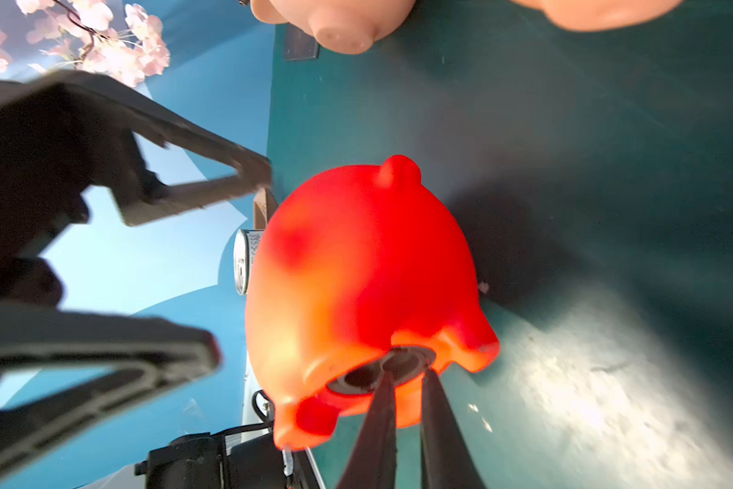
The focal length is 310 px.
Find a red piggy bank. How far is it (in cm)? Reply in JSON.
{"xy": [365, 302], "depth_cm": 9.5}
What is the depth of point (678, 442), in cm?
9.6
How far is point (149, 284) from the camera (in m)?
0.55
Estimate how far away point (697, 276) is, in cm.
9.4
